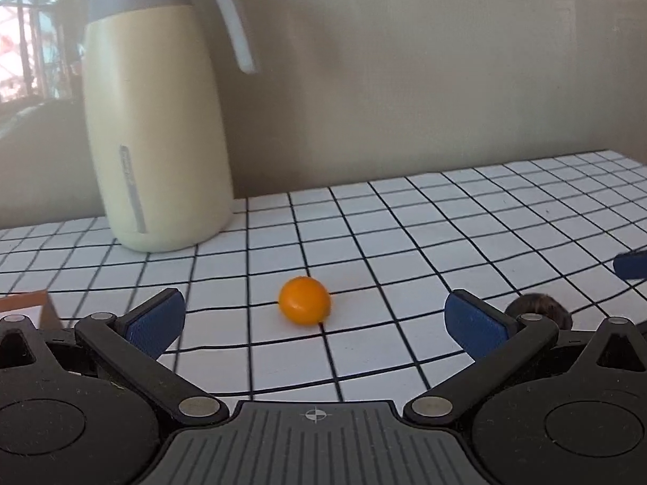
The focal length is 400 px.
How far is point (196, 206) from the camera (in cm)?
34.7
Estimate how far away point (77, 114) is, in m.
0.423
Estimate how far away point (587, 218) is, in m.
0.339
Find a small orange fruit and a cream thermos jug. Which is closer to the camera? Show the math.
Small orange fruit: at (304, 300), depth: about 24.0 cm
Cream thermos jug: at (155, 128), depth: about 30.9 cm
Depths: 24.0 < 30.9
Closer: small orange fruit
